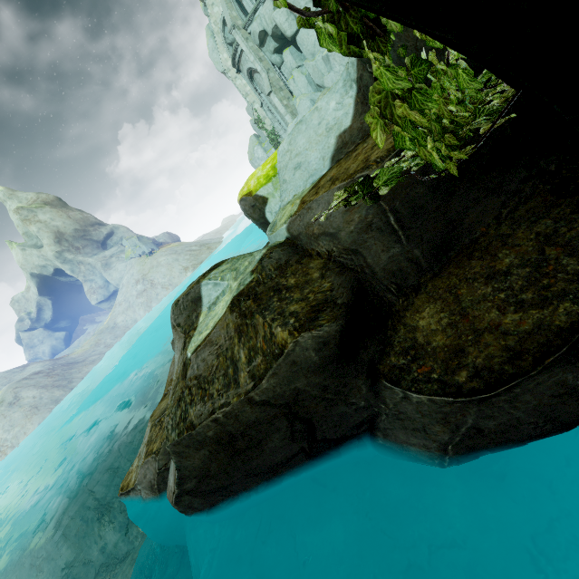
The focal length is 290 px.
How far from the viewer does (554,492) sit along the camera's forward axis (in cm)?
216

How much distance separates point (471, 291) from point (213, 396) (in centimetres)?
269

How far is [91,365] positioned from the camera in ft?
112

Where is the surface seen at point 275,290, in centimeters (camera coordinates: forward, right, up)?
(347, -16, -1)

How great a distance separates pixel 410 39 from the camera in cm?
244

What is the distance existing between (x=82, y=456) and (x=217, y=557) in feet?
83.4

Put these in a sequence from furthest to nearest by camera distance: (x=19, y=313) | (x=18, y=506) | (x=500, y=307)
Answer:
(x=19, y=313) → (x=18, y=506) → (x=500, y=307)

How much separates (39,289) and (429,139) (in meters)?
75.6

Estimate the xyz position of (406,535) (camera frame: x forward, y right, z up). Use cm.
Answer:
(256, 104, -218)

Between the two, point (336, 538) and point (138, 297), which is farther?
point (138, 297)

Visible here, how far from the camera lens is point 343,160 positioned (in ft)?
12.5

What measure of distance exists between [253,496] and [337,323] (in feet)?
8.62

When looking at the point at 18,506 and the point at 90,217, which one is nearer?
the point at 18,506

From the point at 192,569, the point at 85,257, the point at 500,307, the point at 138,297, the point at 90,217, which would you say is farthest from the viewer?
the point at 90,217

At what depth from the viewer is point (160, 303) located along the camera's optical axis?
42.8 metres

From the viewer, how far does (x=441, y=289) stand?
8.62ft

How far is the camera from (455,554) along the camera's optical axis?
226 centimetres

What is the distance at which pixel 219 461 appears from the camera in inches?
128

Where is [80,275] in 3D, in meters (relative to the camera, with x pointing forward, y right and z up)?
(53.96, -38.87, 2.65)

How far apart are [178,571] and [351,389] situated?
6370 mm

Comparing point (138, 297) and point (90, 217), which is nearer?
point (138, 297)

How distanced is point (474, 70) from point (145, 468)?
6.71 m

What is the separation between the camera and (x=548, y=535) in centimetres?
202
